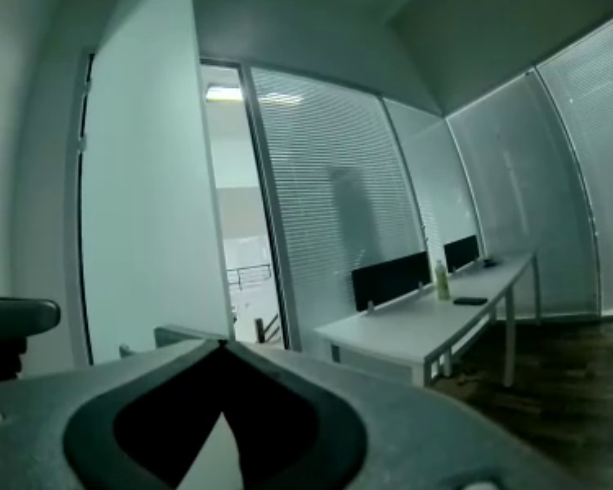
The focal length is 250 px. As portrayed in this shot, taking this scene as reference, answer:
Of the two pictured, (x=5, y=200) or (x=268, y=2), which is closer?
(x=5, y=200)

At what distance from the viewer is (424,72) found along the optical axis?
2552mm

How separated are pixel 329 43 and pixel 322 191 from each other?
1352mm

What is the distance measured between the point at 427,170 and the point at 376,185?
0.75m

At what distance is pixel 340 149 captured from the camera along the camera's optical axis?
1.57 m

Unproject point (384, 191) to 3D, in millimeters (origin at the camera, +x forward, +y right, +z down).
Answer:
(1752, 555, -357)

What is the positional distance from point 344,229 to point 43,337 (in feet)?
5.12

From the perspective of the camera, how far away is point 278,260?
1204mm

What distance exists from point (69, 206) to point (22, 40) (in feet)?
2.86

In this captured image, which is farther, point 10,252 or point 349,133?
point 349,133

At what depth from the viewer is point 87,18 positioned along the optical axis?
67.2 centimetres

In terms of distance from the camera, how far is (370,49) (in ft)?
6.65

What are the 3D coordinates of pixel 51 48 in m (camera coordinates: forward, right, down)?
(0.567, -1.231, -1.029)

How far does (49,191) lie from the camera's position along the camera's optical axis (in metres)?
0.62

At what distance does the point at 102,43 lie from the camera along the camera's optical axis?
727 mm

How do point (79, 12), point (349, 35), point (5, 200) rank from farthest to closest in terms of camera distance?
1. point (349, 35)
2. point (79, 12)
3. point (5, 200)

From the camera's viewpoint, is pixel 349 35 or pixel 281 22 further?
pixel 349 35

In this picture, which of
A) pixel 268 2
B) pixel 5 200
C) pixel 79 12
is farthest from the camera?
pixel 268 2

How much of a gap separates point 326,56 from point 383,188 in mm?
1092

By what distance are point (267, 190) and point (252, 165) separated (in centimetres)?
14.9

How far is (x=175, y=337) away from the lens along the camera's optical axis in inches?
12.32

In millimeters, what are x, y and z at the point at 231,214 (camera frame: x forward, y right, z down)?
(1100, -343, -139)

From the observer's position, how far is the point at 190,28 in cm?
28.4
